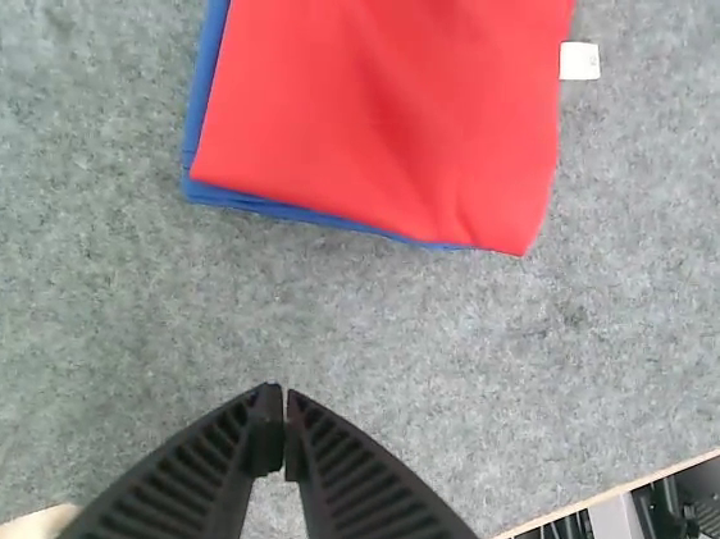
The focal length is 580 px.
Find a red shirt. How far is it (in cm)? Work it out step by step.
Pixel: (387, 104)
Endpoints: (216, 79), (556, 129)
Apparent span = sqrt((556 - 216)^2 + (129 - 79)^2) = 344 px
Real span: about 13.3 cm
Distance from the camera = focal length * real span / apparent span = 580 * 13.3 / 344 = 22.4 cm
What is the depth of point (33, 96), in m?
0.237
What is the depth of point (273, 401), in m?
0.130
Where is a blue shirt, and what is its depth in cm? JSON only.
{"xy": [199, 100], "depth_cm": 22.5}
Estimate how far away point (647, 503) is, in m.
0.961
